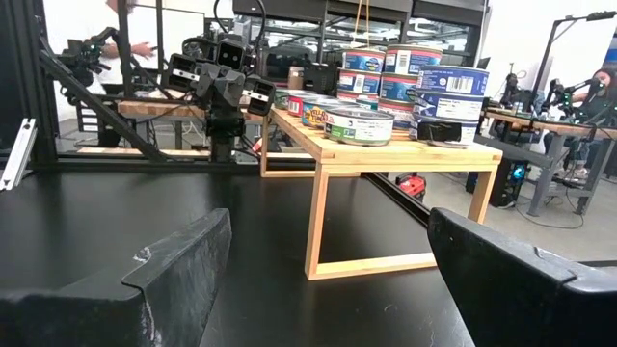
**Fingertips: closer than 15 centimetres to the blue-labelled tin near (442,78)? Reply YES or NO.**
NO.

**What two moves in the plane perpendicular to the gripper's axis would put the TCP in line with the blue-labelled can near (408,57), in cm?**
14 to the right, 5 up

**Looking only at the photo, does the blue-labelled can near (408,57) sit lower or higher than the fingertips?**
Higher.

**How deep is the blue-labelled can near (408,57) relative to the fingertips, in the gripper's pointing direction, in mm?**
412

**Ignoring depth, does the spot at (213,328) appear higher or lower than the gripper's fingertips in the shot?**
Lower.

